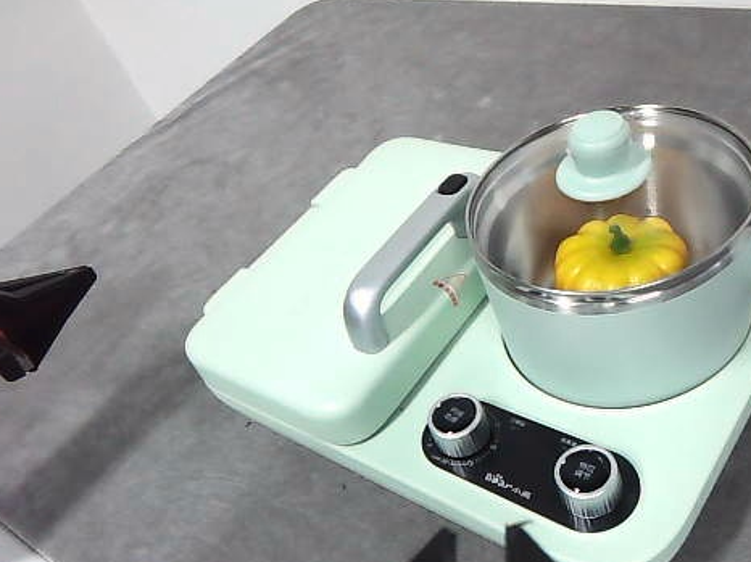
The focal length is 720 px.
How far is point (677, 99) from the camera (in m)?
0.677
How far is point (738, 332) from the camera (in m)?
0.402
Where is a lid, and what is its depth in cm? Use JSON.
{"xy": [614, 179], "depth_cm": 36.8}
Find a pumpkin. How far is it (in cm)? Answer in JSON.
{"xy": [621, 253], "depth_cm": 41.7}
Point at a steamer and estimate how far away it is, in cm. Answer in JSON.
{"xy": [634, 326], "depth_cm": 35.8}
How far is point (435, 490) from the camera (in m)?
0.408
